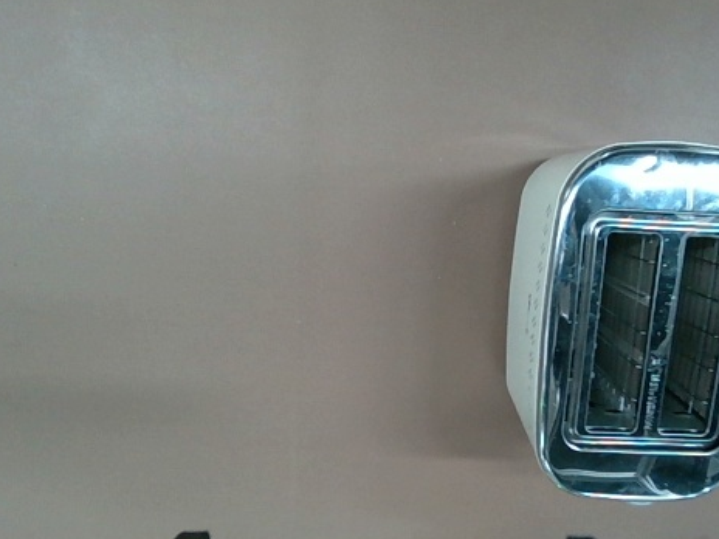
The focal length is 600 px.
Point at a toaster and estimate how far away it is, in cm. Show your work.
Location: (648, 242)
Edges: (618, 497), (659, 143)
Span in the image = √((659 - 618)² + (497 - 143)²) = 356 px
Real span ≈ 24.2 cm
Depth = focal length × real span / span in the image = 600 × 24.2 / 356 = 40.8 cm
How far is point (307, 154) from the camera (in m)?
0.54
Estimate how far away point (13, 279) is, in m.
0.56
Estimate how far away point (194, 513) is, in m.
0.62
